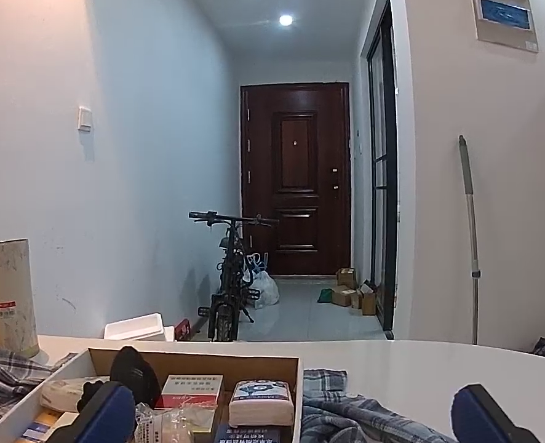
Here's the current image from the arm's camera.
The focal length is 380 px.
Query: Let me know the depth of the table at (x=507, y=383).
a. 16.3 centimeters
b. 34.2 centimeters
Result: b
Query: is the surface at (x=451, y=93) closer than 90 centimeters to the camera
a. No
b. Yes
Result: a
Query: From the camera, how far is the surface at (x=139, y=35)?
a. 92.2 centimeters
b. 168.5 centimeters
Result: b
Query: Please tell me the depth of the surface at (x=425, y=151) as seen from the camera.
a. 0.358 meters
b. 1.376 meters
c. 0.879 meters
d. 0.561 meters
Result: b
